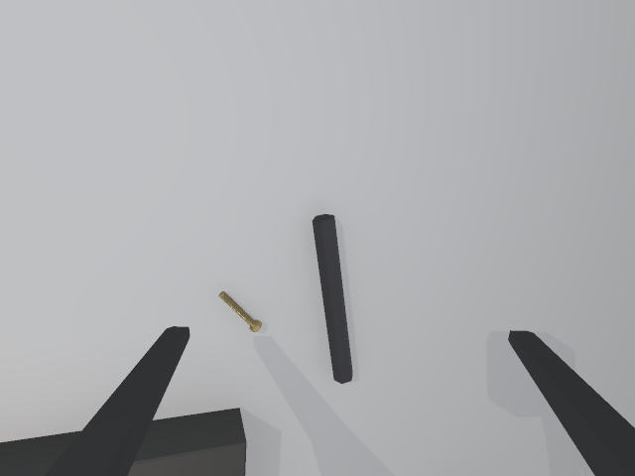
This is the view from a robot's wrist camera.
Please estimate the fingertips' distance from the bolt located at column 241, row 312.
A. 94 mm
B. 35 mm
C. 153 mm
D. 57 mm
D
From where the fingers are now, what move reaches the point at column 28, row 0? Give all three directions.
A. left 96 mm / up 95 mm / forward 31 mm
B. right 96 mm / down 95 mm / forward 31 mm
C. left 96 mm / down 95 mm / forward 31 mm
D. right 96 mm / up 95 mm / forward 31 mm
A
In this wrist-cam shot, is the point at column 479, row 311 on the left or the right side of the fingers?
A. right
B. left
A
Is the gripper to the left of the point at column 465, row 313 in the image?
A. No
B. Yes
B
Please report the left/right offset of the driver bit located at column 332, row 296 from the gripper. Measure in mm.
Left 4 mm
